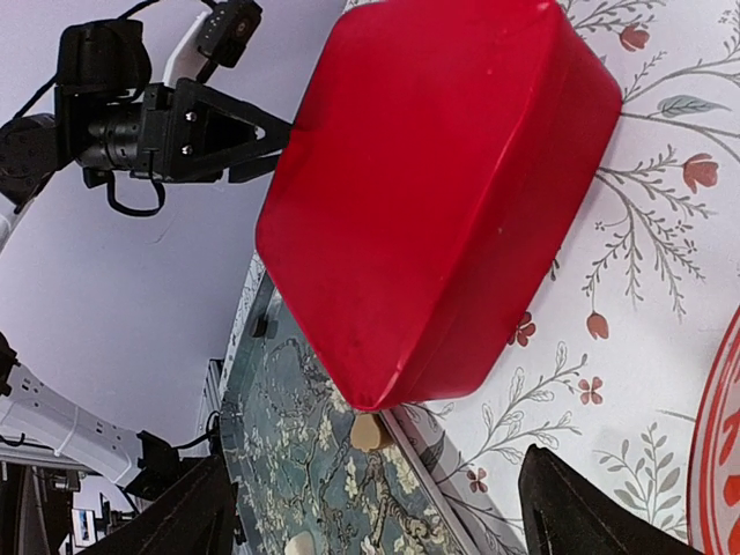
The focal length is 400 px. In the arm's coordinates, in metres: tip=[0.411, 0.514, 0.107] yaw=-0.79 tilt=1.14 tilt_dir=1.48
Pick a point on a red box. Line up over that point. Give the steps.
Red box: pixel (456, 121)
Spot straight below the gripper: (558, 437)
Gap right in the image ~ 0.017 m (as if seen from straight overhead; perspective puts the point's pixel left of the landing spot)
Gap up in the image ~ 0.113 m
Image right, in the arm's axes = (cos(yaw), sin(yaw)) = (cos(-0.79), sin(-0.79)) = (0.704, -0.710)
Image up, in the arm's axes = (-sin(yaw), cos(yaw)) = (0.710, 0.704)
Move = gap right * image right + gap up * image up = 0.017 * (0.704, -0.710) + 0.113 * (0.710, 0.704) = (0.092, 0.067) m
New position = tip + move = (0.411, 0.514) + (0.092, 0.067) = (0.503, 0.581) m
Distance to move = sqrt(0.092**2 + 0.067**2) = 0.114 m
Lined up to begin with (within 0.02 m)? 0.114 >= 0.02, so no
